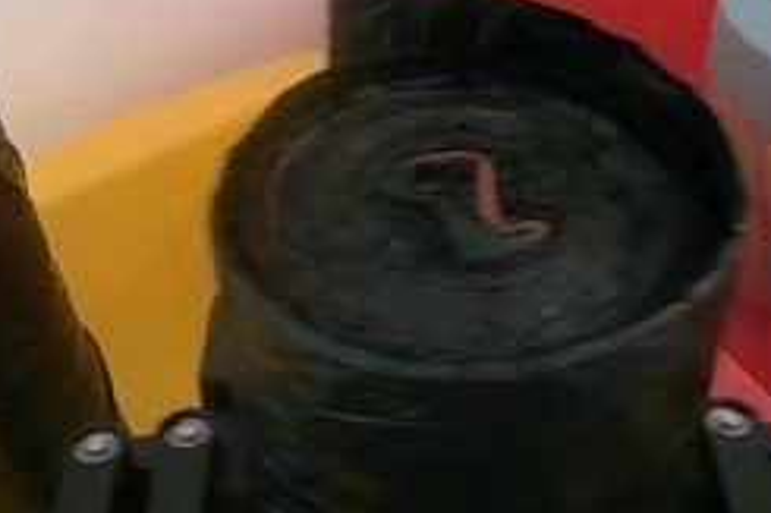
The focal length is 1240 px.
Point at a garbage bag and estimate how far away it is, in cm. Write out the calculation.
Location: (464, 265)
Endpoints: (214, 256), (717, 342)
Apparent size = √((717 − 214)² + (342 − 256)²) = 510 px
Actual size ≈ 4.9 cm
Depth = focal length × actual size / apparent size = 1240 × 4.9 / 510 = 11.9 cm
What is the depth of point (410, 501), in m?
0.117
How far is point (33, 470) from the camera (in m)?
0.193
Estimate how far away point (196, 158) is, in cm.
26.0
